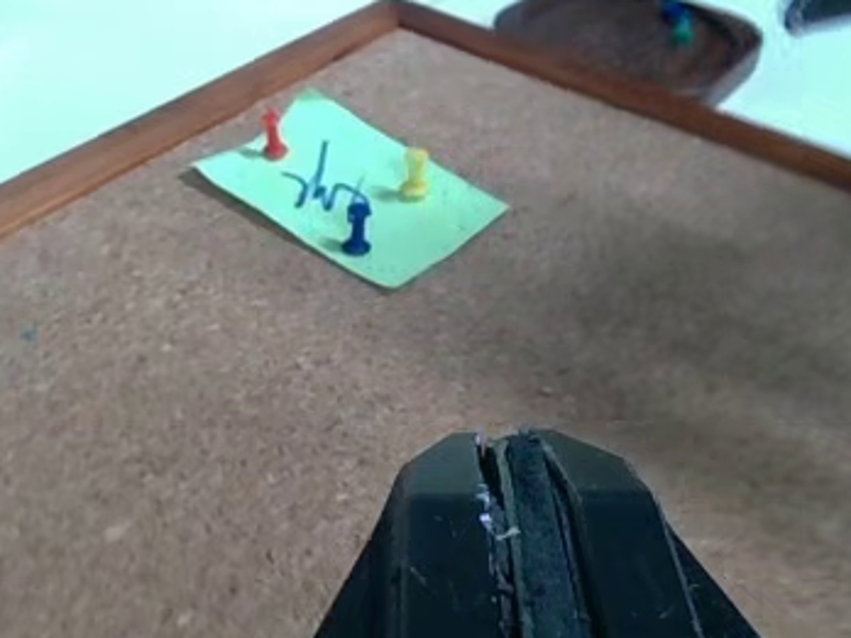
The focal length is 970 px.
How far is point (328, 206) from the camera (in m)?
0.269
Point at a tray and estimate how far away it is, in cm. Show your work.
Pixel: (629, 35)
Opposite edges: (517, 0), (754, 69)
Span in pixels = √((754 - 517)² + (69 - 0)²) = 247 px
Actual span ≈ 9.8 cm
Depth = focal length × actual span / span in pixels = 970 × 9.8 / 247 = 38.5 cm
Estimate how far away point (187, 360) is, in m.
0.220
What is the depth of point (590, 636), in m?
0.066
